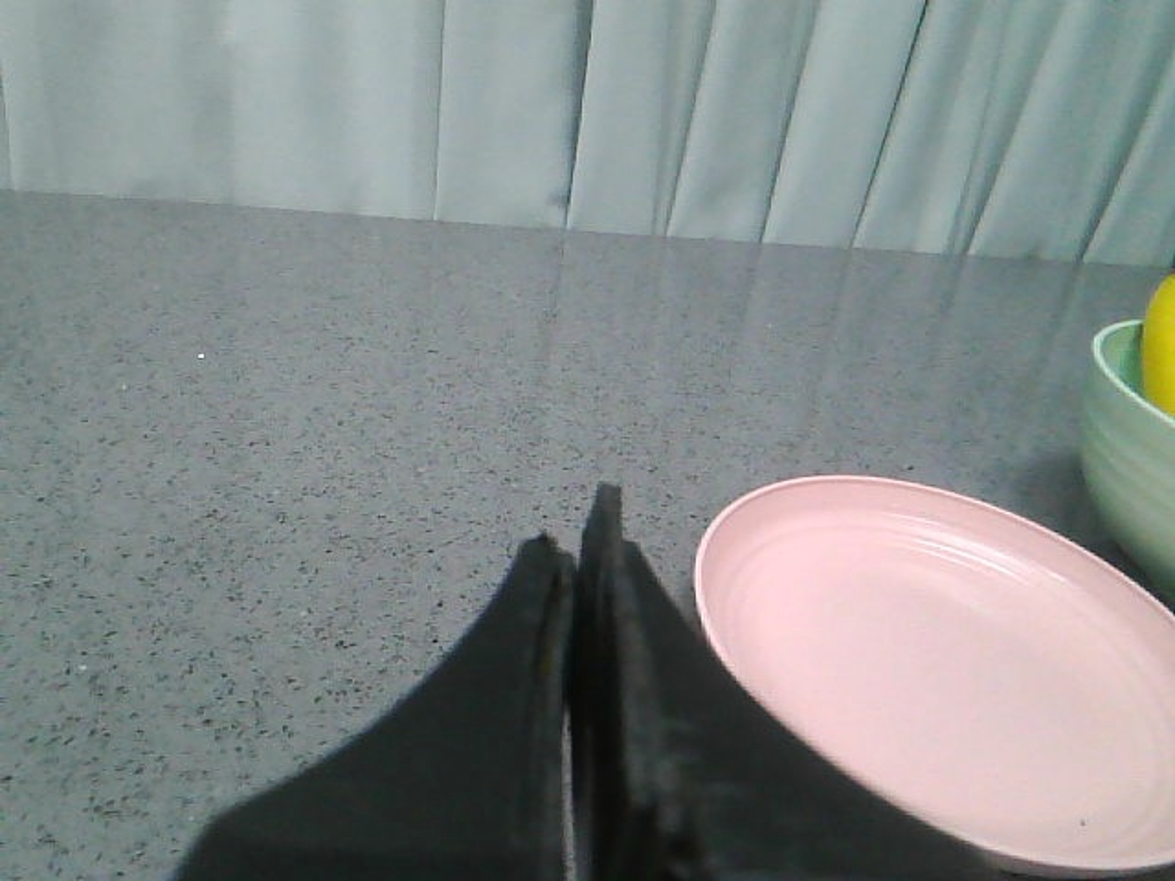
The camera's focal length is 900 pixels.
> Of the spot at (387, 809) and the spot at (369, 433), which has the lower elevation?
spot at (369, 433)
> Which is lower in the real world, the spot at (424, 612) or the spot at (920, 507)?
spot at (424, 612)
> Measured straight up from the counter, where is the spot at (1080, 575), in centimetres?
2.1
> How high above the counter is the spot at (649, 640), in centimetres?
17.4
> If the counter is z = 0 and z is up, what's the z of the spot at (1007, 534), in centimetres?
2.2
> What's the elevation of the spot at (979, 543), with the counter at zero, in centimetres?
1.6
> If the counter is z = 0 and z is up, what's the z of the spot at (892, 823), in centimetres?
18.6
